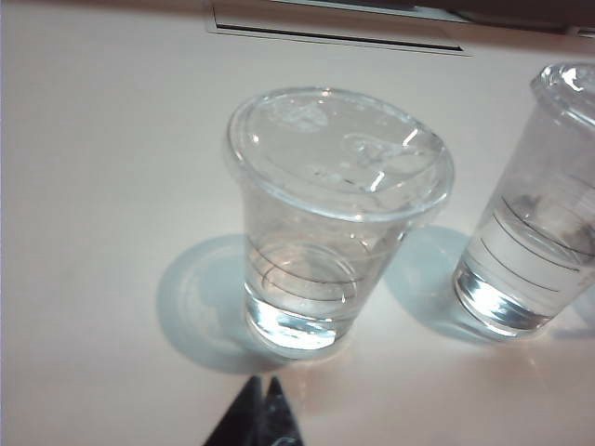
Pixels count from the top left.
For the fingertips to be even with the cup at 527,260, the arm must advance 0.129 m.
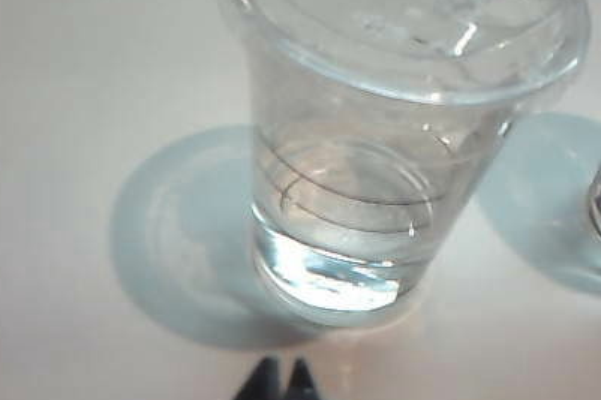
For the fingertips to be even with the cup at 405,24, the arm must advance 0.091 m.
